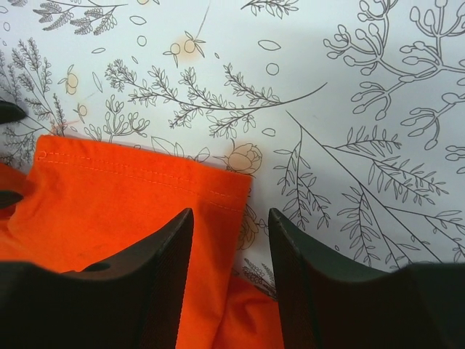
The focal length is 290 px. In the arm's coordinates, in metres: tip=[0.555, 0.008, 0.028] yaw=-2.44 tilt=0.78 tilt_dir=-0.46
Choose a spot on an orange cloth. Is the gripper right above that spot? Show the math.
Orange cloth: pixel (97, 196)
Where the gripper would land: (233, 211)
Error right in the image ≈ -0.092 m
Error up in the image ≈ 0.001 m
Image right, in the arm's axes = (cos(yaw), sin(yaw)) = (cos(-2.44), sin(-2.44)) = (-0.764, -0.645)
Image up, in the arm's axes = (-sin(yaw), cos(yaw)) = (0.645, -0.764)
Move = error right * image right + error up * image up = -0.092 * (-0.764, -0.645) + 0.001 * (0.645, -0.764) = (0.071, 0.059) m
Goal = tip + move = (0.555, 0.008) + (0.071, 0.059) = (0.626, 0.067) m
Distance to move = sqrt(0.071^2 + 0.059^2) = 0.092 m
Lined up (within 0.02 m)? 0.092 >= 0.02, so no
